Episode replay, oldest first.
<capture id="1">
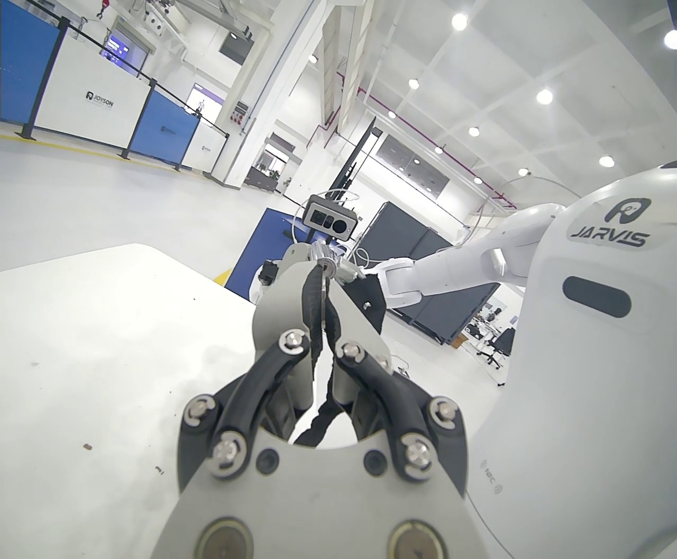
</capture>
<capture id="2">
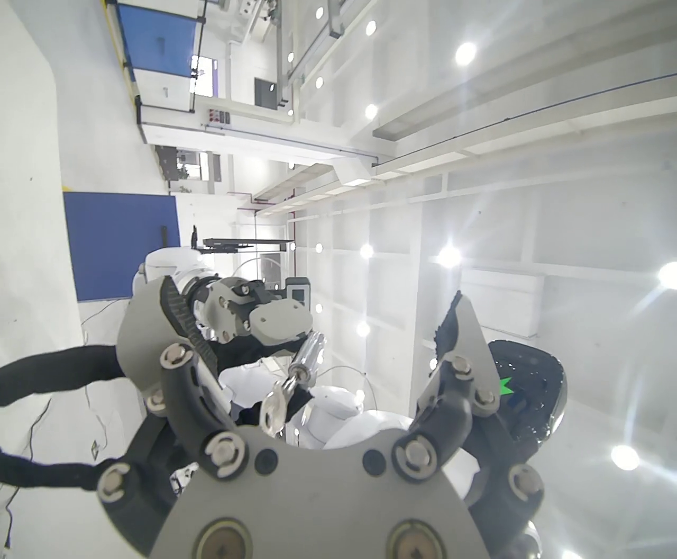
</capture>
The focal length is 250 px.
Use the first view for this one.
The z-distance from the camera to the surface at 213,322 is 58 centimetres.
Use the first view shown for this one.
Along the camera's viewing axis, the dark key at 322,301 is 12 centimetres out.
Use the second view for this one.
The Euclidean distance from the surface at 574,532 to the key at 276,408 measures 631 centimetres.
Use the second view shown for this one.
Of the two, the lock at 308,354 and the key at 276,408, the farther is the lock.
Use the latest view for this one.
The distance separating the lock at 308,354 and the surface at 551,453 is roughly 568 centimetres.
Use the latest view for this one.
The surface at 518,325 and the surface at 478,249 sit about 152 centimetres from each other.
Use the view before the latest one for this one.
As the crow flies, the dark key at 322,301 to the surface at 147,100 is 472 centimetres.
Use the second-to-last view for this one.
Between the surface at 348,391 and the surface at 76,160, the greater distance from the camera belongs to the surface at 76,160.
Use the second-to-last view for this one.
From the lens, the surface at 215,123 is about 490 centimetres away.
